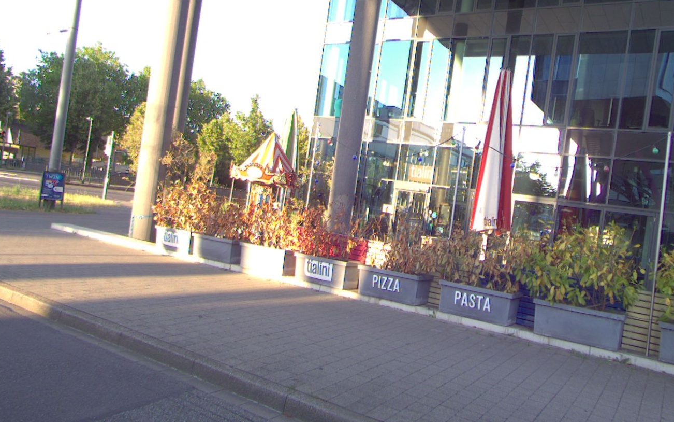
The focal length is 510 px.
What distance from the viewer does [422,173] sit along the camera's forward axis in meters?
17.3

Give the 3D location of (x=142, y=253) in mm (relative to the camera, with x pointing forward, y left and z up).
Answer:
(10265, 3695, -780)

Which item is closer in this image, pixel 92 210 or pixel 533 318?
pixel 533 318

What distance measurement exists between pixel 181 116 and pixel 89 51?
69.0 metres

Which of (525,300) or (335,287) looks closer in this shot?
(525,300)

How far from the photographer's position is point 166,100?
39.4 feet

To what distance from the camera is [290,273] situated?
8632mm

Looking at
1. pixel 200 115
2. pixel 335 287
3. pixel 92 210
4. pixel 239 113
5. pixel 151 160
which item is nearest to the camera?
pixel 335 287

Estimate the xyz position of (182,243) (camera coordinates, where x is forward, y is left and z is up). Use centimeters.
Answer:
(997, 285, -60)

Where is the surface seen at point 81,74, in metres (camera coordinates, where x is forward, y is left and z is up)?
(60.75, 28.40, 14.68)

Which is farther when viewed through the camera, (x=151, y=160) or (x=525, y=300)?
(x=151, y=160)

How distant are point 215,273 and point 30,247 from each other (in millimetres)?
3332

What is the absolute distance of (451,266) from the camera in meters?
6.78

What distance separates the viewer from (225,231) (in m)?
9.45

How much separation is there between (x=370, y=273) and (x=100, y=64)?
74.7 m

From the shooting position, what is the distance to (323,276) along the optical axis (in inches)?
311

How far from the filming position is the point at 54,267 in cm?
785

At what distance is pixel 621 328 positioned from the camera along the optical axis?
18.0 ft

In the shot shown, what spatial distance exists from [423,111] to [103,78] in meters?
63.7

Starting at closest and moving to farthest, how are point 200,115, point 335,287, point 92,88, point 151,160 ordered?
1. point 335,287
2. point 151,160
3. point 92,88
4. point 200,115

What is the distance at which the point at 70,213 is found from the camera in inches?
712

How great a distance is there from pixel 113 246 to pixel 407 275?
664 cm

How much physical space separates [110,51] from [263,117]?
4963 cm
